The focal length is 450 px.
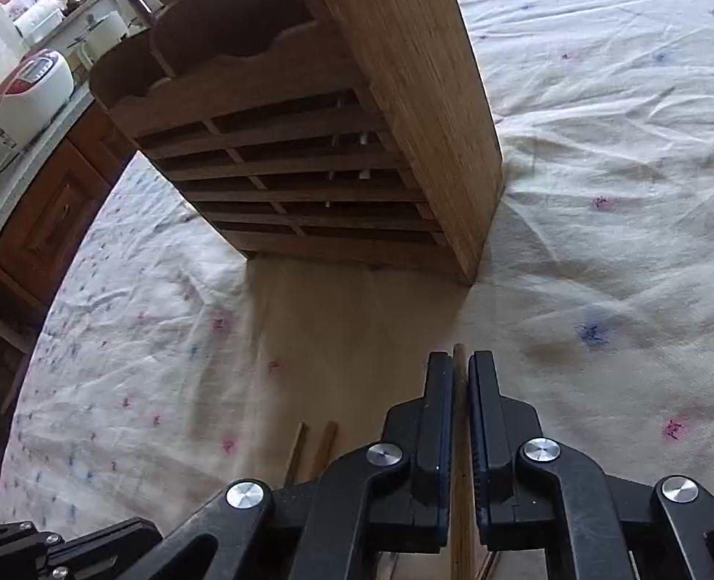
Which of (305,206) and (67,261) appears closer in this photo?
(305,206)

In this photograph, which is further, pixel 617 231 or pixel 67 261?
pixel 67 261

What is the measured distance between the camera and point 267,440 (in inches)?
7.17

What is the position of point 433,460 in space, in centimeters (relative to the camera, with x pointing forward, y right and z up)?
(8.0, 1.3, -3.2)

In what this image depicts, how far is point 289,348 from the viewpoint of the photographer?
20.2 cm

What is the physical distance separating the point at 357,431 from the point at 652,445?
104mm

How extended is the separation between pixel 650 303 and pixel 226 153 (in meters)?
0.170

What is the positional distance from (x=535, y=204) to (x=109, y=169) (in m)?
1.164

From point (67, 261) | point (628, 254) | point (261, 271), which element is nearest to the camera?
point (628, 254)

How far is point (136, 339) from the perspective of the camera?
0.270 meters

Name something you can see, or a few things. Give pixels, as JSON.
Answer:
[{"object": "rice cooker", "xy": [28, 88]}]

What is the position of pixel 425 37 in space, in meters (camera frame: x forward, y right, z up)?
(0.120, 0.018, 0.076)

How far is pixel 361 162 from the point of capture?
0.446ft

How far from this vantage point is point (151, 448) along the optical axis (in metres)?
0.213

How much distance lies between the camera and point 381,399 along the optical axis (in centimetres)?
16.7

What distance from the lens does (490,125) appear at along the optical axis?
0.172 metres

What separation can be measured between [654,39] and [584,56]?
0.050 m

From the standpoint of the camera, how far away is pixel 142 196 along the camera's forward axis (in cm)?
39.5
